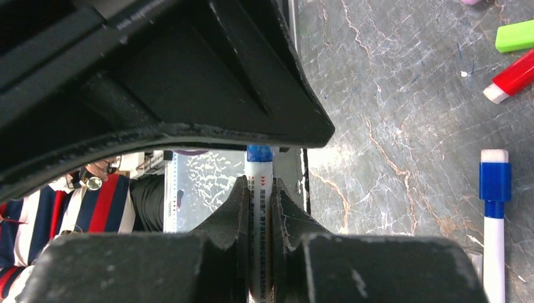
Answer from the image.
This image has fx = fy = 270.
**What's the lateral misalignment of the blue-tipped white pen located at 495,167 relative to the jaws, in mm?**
right 137 millimetres

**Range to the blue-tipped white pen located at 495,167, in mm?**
159 millimetres

